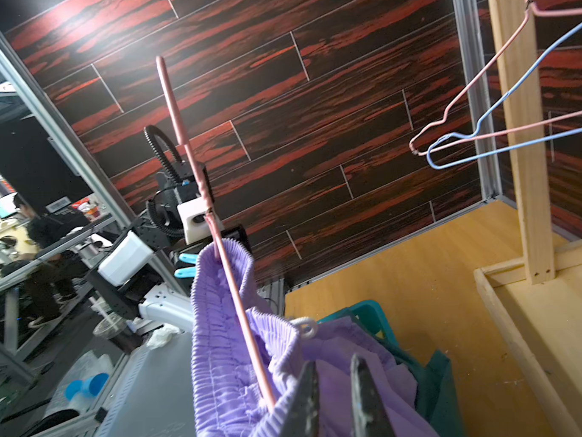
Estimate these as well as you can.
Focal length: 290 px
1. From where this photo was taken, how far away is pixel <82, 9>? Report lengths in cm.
69.1
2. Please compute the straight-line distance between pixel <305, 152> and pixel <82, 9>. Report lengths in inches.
22.7
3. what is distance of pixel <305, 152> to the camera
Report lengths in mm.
807
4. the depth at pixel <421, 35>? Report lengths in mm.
682
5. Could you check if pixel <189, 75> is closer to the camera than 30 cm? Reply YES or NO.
NO
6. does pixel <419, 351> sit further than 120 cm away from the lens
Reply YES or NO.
NO
